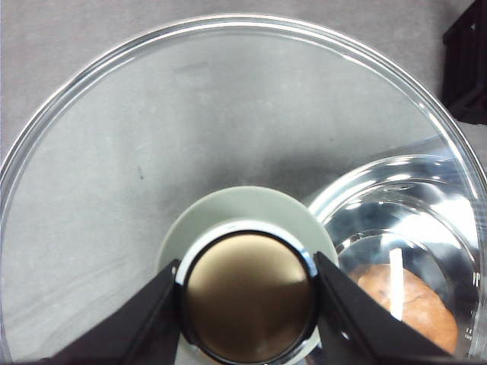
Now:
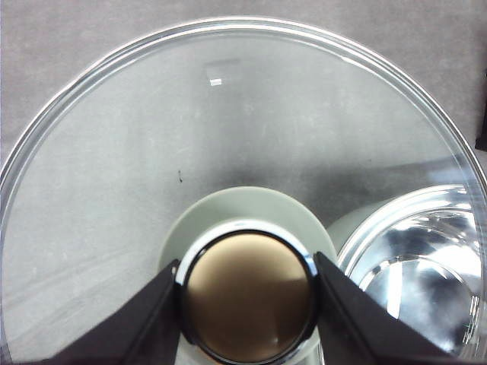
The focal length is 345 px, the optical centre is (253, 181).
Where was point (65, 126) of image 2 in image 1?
[17, 135]
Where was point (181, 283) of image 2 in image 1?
on the gripper
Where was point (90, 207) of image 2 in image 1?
[50, 216]
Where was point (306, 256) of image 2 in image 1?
moved
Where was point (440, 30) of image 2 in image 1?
[393, 0]
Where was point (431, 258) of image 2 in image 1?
[394, 231]
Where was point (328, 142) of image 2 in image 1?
[288, 125]
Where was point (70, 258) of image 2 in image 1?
[35, 270]
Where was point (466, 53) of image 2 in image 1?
[420, 21]
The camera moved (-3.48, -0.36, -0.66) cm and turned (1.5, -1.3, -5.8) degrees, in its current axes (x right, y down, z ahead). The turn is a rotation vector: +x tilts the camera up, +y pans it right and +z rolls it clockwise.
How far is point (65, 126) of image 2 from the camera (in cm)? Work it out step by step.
Same point in image 1: (17, 135)
Lens distortion: small
Corrected for the turn = (17, 135) rotated by (-1.5, 1.3, 5.8) degrees = (34, 122)
Parallax in x = 34 - 65 = -31 px
Pixels from centre = 34 - 253 = -219 px
Depth = (focal length × move right - pixels from centre × move ahead) / parallax = (345 × (-3.48) - (-219) × (-0.66)) / (-31) = (-1200.6 - 144.54) / (-31) = -1345.14 / (-31) = 43.4 cm
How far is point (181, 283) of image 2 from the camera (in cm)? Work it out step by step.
Same point in image 1: it moves with the camera, so can't triangulate
Depth ≈ 10.7 cm
